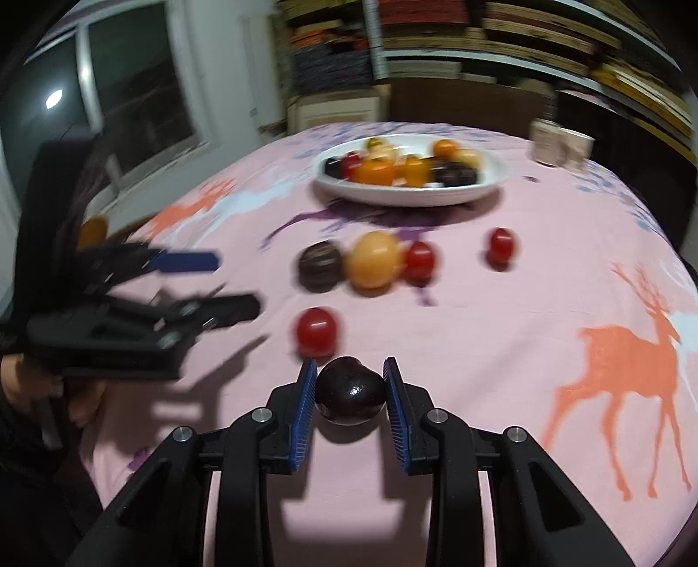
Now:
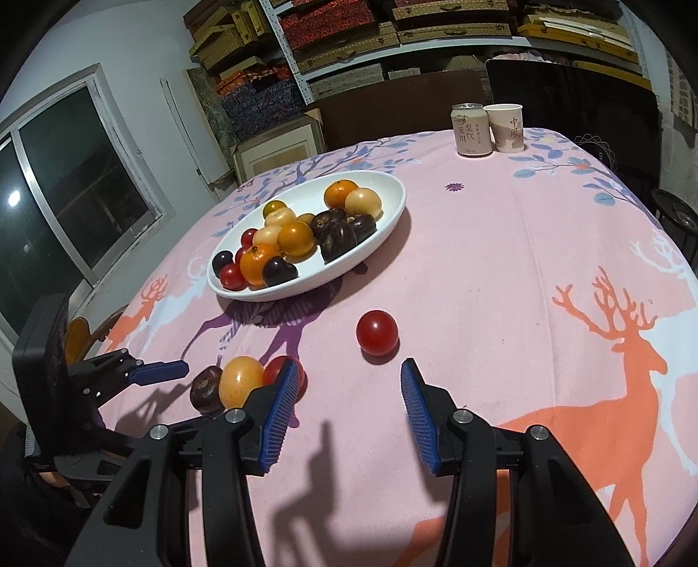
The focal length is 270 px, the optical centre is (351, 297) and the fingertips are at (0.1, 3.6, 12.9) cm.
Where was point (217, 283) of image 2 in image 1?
[329, 178]
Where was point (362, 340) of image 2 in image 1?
[492, 247]
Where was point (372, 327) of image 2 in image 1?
[503, 238]
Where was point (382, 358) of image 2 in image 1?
[508, 267]
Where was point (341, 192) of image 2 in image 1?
[448, 148]
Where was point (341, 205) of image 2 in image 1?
[446, 157]
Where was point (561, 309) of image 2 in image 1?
[616, 275]
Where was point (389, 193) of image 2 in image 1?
[491, 161]
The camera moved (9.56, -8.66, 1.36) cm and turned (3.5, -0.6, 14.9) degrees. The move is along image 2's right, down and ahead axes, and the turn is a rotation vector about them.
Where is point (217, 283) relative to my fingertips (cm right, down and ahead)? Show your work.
In image 1: (329, 178)
Lens distortion: too large to triangulate
Estimated depth ≈ 27.5 cm
Right of the camera ≈ -15.0 cm
Down from the camera ≈ -1.6 cm
From the fingertips = (right, down, depth) - fingertips = (-15.0, -1.6, 27.5) - (0.1, 3.6, 12.9) = (-15.1, -5.2, 14.6) cm
If I closed now, would that point be between the fingertips? no
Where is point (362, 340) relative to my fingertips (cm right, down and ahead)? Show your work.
In image 1: (492, 247)
Lens distortion: too large to triangulate
Estimated depth ≈ 17.8 cm
Right of the camera = (x - centre x) × depth / focal length = (362 - 351) × 17.8 / 270 = 0.7 cm
Down from the camera = (y - centre y) × depth / focal length = (340 - 297) × 17.8 / 270 = 2.8 cm
From the fingertips = (right, down, depth) - fingertips = (0.7, 2.8, 17.8) - (0.1, 3.6, 12.9) = (0.6, -0.8, 4.9) cm
If I closed now, would that point be between the fingertips? no
